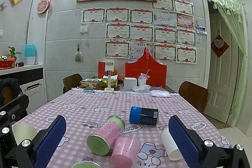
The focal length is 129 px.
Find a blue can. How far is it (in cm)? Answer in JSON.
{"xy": [144, 115], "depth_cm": 45.9}
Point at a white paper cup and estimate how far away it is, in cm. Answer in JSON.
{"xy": [170, 143], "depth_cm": 28.7}
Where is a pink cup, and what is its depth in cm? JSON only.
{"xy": [124, 151], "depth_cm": 25.3}
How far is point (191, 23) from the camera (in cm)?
126.1
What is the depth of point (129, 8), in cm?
131.1
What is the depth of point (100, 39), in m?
1.40
